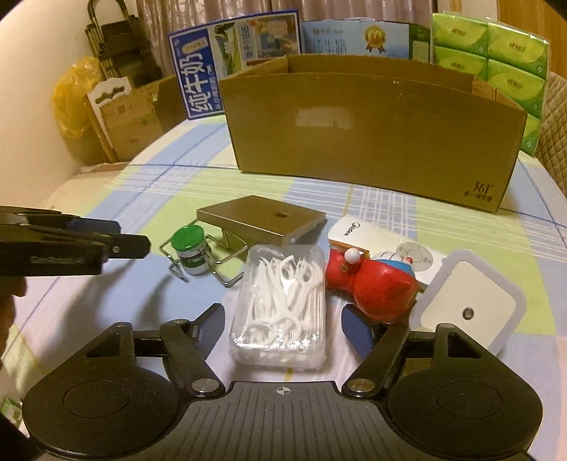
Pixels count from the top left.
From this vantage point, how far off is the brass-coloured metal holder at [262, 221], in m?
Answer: 0.209 m
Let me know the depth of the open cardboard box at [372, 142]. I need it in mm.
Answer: 245 mm
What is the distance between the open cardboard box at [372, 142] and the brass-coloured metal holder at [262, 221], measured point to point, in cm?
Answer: 14.2 cm
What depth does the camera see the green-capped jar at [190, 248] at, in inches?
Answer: 7.9 in
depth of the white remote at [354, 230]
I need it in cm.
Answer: 22.0 cm
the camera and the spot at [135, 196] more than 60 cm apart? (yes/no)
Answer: no
